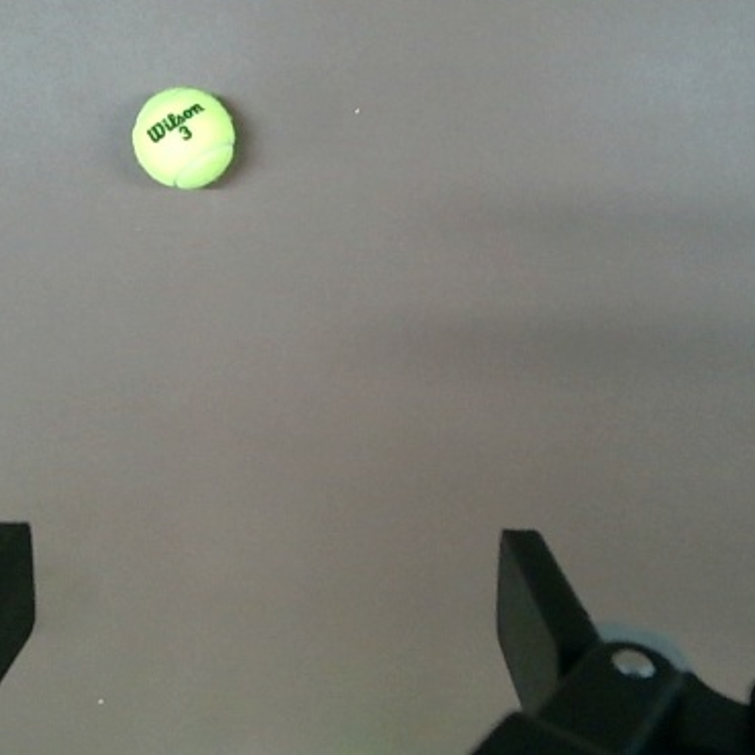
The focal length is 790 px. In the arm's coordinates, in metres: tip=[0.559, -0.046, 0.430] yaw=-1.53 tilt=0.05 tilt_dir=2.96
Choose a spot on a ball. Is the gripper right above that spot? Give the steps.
Ball: pixel (184, 137)
Where the gripper would land: (309, 276)
Offset right in the picture ~ -0.079 m
Offset up in the picture ~ 0.102 m
Picture right, in the arm's axes = (cos(yaw), sin(yaw)) = (cos(-1.53), sin(-1.53)) = (0.041, -0.999)
Picture up, in the arm's axes = (-sin(yaw), cos(yaw)) = (0.999, 0.041)
Move = offset right * picture right + offset up * picture up = -0.079 * (0.041, -0.999) + 0.102 * (0.999, 0.041) = (0.099, 0.083) m
Target = tip + move = (0.559, -0.046) + (0.099, 0.083) = (0.658, 0.037) m
Distance to move = sqrt(0.099**2 + 0.083**2) = 0.129 m
Lined up (within 0.02 m)? 0.129 >= 0.02, so no
